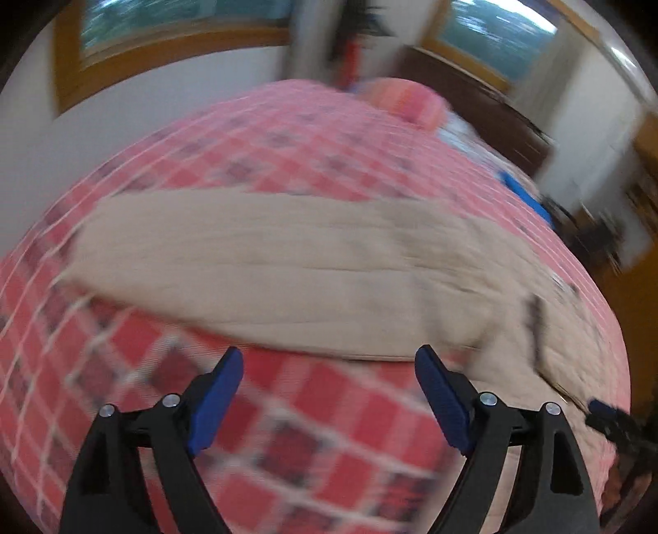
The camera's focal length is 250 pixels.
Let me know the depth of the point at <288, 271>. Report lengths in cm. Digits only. 19.1
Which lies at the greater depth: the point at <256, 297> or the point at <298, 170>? point at <298, 170>
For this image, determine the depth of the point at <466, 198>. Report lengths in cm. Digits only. 36.5
